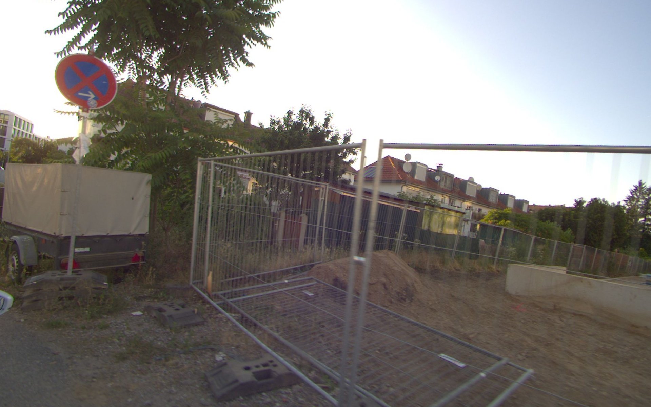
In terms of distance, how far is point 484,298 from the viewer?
816cm

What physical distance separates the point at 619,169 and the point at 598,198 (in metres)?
38.7

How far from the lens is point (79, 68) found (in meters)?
3.82

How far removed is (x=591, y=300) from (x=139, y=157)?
31.4ft

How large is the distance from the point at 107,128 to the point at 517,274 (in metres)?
9.29

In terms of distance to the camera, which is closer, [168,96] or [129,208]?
[129,208]

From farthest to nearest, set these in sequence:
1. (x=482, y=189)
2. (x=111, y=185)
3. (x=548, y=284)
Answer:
1. (x=482, y=189)
2. (x=548, y=284)
3. (x=111, y=185)

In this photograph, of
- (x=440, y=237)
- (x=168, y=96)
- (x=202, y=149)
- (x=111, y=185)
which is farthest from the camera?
(x=440, y=237)

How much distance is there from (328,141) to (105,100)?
10.9 m

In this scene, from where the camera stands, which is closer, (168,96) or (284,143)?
(168,96)

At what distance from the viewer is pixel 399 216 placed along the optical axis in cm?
1256

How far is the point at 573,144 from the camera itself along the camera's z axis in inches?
63.9

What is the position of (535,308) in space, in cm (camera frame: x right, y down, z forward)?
(489, 217, 783)

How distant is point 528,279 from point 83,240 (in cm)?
920

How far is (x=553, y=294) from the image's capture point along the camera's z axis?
312 inches

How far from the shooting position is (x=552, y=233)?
69.5 feet

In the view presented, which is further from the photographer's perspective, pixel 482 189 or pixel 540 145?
pixel 482 189

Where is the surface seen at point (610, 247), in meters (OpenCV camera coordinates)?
(25.26, 2.95, 29.83)

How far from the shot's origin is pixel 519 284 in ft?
27.9

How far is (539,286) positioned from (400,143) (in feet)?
26.2

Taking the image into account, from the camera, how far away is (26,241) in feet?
14.4

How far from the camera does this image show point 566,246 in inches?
882

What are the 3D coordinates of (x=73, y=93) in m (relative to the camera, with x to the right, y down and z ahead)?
(-2.90, -1.31, 3.82)
